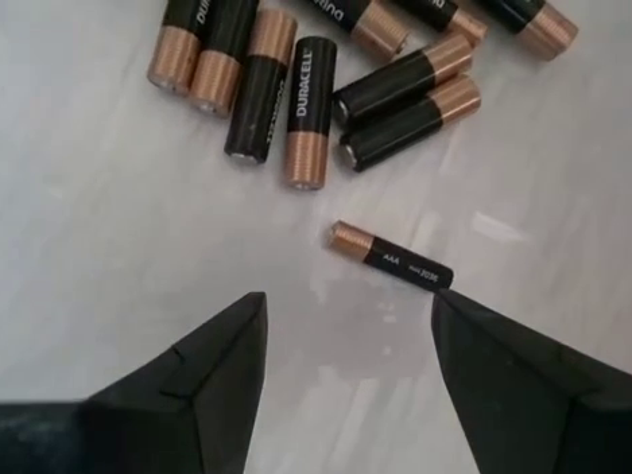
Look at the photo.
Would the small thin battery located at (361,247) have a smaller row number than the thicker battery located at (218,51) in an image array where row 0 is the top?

no

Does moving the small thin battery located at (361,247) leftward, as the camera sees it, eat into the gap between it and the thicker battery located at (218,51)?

yes

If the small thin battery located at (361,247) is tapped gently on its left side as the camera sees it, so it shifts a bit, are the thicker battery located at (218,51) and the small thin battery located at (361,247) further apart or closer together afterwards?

further apart

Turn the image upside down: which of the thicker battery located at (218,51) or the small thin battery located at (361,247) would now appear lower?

the thicker battery

